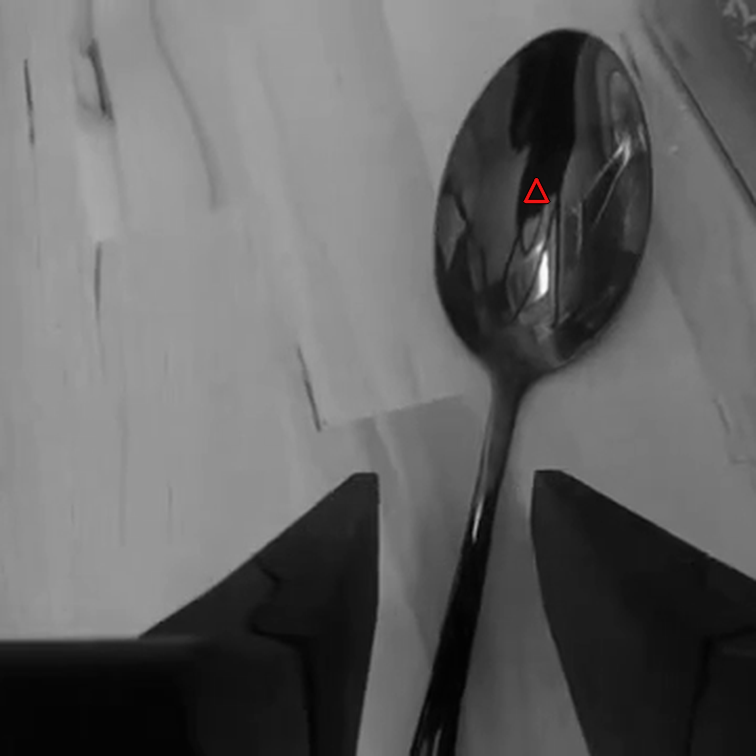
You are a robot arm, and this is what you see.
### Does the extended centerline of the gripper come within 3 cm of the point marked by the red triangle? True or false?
false

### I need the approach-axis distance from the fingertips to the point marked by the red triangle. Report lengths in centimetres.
4.4

